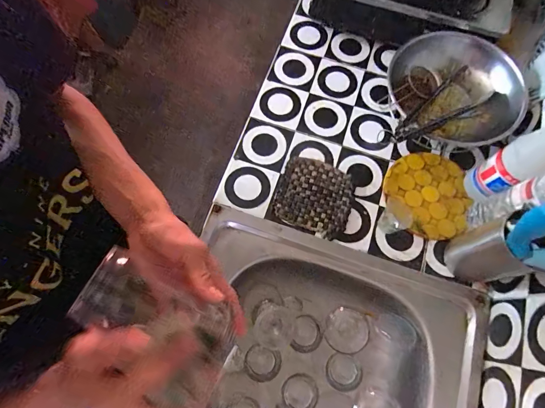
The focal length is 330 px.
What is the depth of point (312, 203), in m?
0.628
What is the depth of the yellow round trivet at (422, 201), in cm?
63.0
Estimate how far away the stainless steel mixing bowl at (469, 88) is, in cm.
64.2
